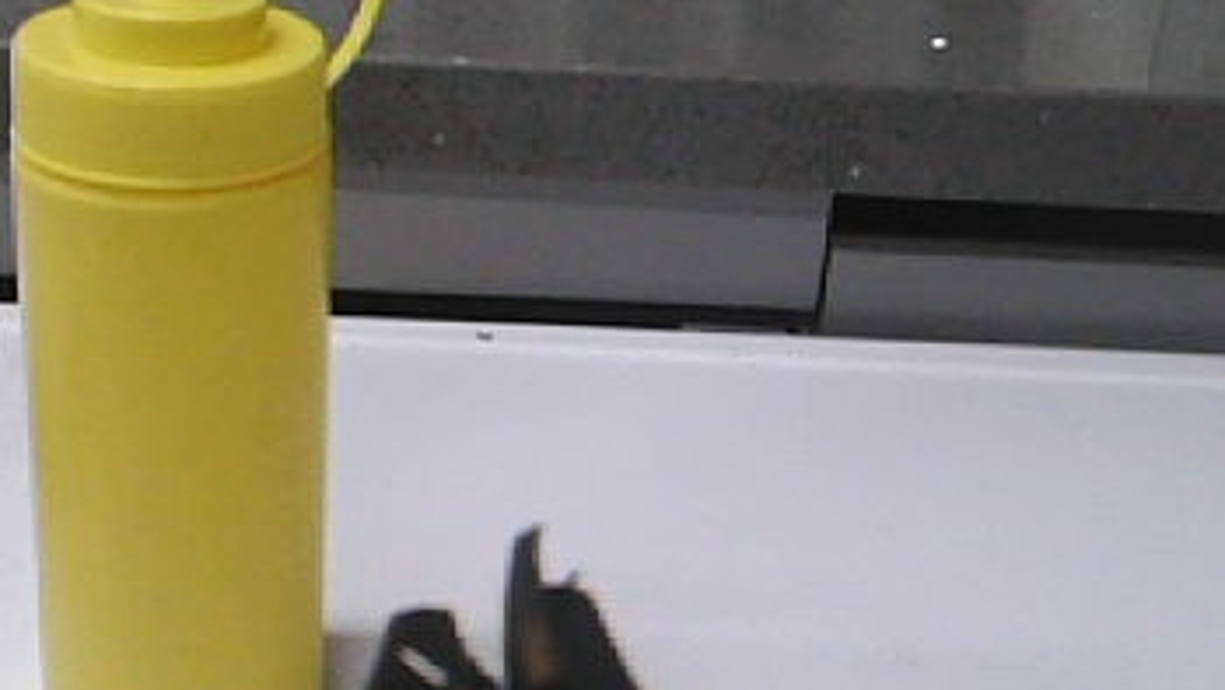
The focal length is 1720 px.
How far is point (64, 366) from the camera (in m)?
0.34
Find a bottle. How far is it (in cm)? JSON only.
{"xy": [169, 92], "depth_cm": 31.3}
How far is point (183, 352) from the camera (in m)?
0.33
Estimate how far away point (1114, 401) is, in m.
0.57
